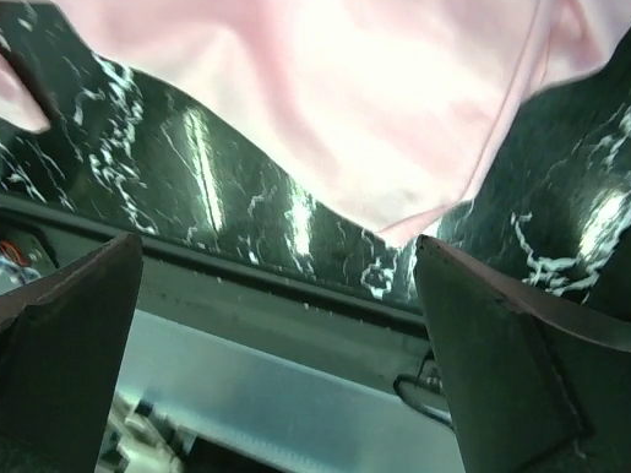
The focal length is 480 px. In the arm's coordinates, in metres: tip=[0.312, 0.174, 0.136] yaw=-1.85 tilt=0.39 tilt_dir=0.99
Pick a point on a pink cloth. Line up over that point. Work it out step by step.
Pink cloth: pixel (369, 28)
Going straight down, the gripper lands at: (363, 73)
Error right in the picture: about 0.001 m
Error up in the picture: about 0.025 m
Picture right, in the arm's axes = (cos(yaw), sin(yaw)) = (cos(-1.85), sin(-1.85)) = (-0.276, -0.961)
Picture up, in the arm's axes = (-sin(yaw), cos(yaw)) = (0.961, -0.276)
Move = error right * picture right + error up * picture up = 0.001 * (-0.276, -0.961) + 0.025 * (0.961, -0.276) = (0.024, -0.008) m
Goal = tip + move = (0.312, 0.174) + (0.024, -0.008) = (0.336, 0.166) m
Length of the move = sqrt(0.024^2 + (-0.008)^2) = 0.025 m
Lined up before moving (within 0.02 m)? 0.025 >= 0.02, so no
